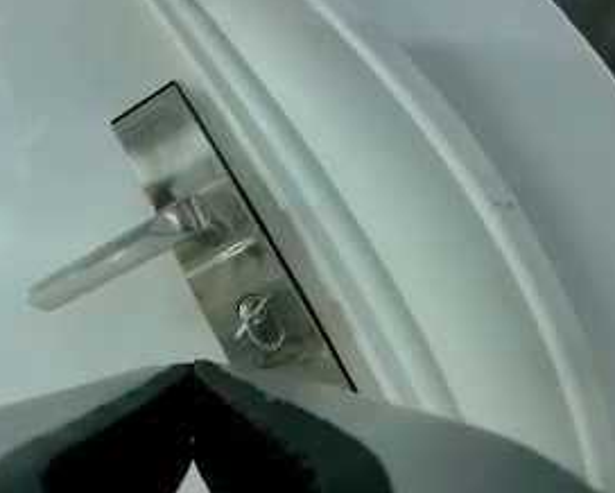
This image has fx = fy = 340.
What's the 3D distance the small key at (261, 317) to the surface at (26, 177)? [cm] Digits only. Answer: 26
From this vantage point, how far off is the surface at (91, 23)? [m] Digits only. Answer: 0.26
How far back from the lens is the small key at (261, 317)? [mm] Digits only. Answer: 232
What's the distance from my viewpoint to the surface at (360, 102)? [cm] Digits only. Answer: 21
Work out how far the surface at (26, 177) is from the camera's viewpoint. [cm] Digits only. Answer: 24
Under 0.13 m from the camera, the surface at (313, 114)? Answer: no
